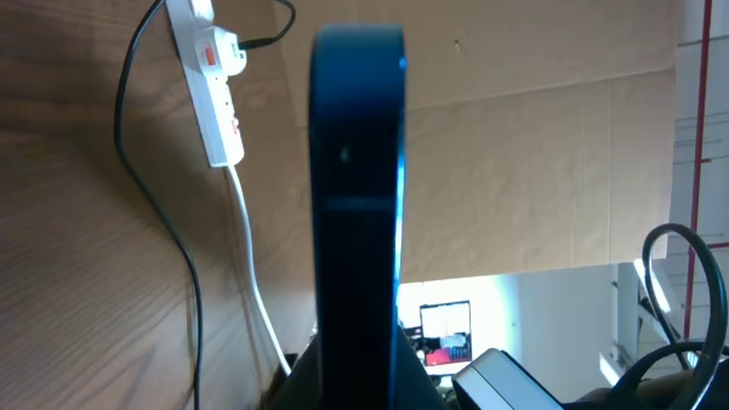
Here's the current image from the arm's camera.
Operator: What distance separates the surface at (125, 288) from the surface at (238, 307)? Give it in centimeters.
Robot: 19.7 cm.
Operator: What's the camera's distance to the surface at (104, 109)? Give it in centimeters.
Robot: 30.9 cm.
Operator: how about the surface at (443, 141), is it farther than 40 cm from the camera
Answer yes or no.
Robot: Yes.
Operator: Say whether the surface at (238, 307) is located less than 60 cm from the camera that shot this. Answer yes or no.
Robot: Yes.
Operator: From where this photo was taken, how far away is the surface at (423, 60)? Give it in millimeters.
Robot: 809 mm.
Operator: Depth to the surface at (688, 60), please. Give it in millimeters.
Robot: 2682 mm.
